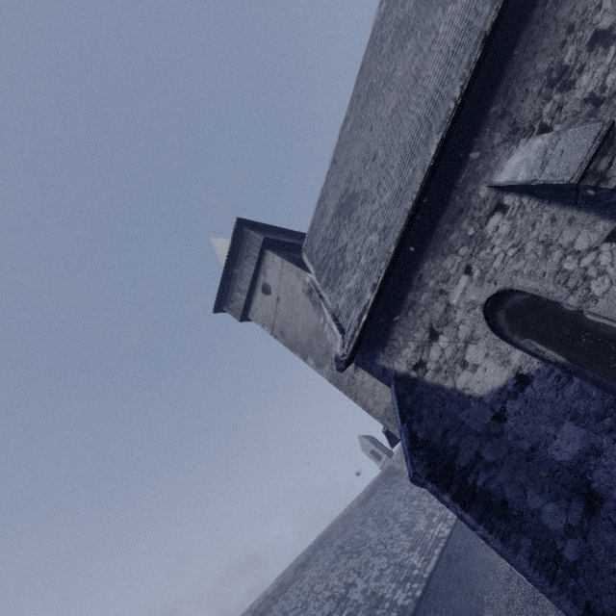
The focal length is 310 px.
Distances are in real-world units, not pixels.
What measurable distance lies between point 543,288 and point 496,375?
1589mm

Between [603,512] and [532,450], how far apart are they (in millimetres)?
1029

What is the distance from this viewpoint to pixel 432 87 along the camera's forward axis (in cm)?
606

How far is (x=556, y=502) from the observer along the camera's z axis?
4.55 meters

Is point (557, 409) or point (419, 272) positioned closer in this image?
point (557, 409)

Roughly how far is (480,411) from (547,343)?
156 cm

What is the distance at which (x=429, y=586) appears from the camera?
1538cm

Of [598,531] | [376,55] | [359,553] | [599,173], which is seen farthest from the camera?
[359,553]

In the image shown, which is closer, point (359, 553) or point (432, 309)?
point (432, 309)

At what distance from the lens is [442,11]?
20.9 feet

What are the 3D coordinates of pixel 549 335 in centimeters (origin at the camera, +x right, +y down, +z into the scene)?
(390, 44, 499)

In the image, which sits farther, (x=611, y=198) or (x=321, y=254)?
(x=321, y=254)

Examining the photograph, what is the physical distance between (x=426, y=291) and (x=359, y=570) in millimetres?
19381

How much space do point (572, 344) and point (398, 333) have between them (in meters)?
2.71

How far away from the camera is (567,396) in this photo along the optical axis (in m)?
4.62

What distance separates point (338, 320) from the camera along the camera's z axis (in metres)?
7.87

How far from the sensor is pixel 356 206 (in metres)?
8.47

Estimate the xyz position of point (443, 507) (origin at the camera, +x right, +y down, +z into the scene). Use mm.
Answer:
(9261, 13678, 21094)

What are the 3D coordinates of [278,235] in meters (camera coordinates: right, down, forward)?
(-1.37, -3.38, 14.33)

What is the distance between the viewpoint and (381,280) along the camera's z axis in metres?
5.78

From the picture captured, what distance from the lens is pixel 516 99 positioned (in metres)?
4.84

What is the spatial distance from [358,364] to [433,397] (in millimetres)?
1722

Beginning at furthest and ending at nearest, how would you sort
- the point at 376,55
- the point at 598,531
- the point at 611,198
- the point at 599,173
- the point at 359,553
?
the point at 359,553
the point at 376,55
the point at 598,531
the point at 611,198
the point at 599,173
